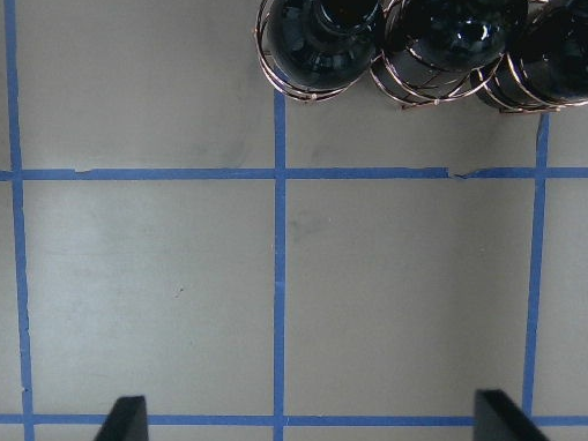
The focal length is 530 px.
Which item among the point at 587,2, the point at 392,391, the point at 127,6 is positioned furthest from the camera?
the point at 392,391

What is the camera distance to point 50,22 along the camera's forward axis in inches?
18.29

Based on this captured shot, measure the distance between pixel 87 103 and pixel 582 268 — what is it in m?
0.481

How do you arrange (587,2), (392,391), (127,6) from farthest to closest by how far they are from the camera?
(392,391) > (127,6) > (587,2)

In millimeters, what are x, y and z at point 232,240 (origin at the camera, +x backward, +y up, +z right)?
(-497, -19, -57)

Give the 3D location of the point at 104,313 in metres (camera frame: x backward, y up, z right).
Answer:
(-0.504, -0.089, -0.180)

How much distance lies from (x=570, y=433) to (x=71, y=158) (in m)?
0.542

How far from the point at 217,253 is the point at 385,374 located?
19.7cm

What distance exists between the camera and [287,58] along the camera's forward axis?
12.58 inches

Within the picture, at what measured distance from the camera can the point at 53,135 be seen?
0.479m

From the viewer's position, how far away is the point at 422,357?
20.35 inches

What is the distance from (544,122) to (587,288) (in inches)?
6.30

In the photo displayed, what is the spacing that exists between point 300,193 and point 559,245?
24.4cm

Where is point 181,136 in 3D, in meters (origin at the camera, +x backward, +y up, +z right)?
(-0.482, 0.077, -0.102)

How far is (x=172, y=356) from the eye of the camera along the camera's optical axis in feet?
1.678

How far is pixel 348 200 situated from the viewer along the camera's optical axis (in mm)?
494

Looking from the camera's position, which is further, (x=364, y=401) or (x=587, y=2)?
(x=364, y=401)

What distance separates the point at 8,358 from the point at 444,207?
439mm

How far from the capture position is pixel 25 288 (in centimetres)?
49.9

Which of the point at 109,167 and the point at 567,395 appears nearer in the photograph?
the point at 109,167

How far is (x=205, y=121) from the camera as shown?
0.481 meters

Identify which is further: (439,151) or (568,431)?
(568,431)

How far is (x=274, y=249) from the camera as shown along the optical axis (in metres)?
0.499
